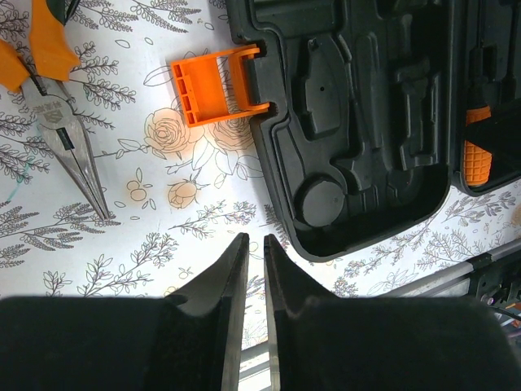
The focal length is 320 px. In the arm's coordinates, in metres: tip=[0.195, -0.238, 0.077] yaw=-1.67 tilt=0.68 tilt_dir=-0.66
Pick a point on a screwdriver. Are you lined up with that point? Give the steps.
Screwdriver: at (476, 158)
Going straight down, the gripper lands at: (215, 199)
Gap right in the picture ≈ 0.202 m
Gap up in the picture ≈ 0.019 m
Picture right, in the arm's axes = (cos(yaw), sin(yaw)) = (cos(-1.67), sin(-1.67)) = (-0.099, -0.995)
Picture up, in the arm's axes = (-sin(yaw), cos(yaw)) = (0.995, -0.099)
Move = gap right × picture right + gap up × picture up = 0.202 × (-0.099, -0.995) + 0.019 × (0.995, -0.099) = (-0.001, -0.203) m
New position = tip + move = (0.195, -0.238) + (-0.001, -0.203) = (0.194, -0.441) m
Length of the move = √((-0.001)² + (-0.203)²) = 0.203 m
Lined up (within 0.02 m)? 0.203 ≥ 0.02, so no
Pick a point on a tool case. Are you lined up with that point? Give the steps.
Tool case: at (362, 79)
Going straight down, the gripper lands at: (215, 199)
Gap right in the picture ≈ 0.103 m
Gap up in the picture ≈ 0.077 m
Picture right, in the arm's axes = (cos(yaw), sin(yaw)) = (cos(-1.67), sin(-1.67)) = (-0.099, -0.995)
Picture up, in the arm's axes = (-sin(yaw), cos(yaw)) = (0.995, -0.099)
Move = gap right × picture right + gap up × picture up = 0.103 × (-0.099, -0.995) + 0.077 × (0.995, -0.099) = (0.066, -0.110) m
New position = tip + move = (0.195, -0.238) + (0.066, -0.110) = (0.261, -0.348) m
Length of the move = √(0.066² + (-0.110)²) = 0.128 m
Lined up (within 0.02 m)? 0.128 ≥ 0.02, so no
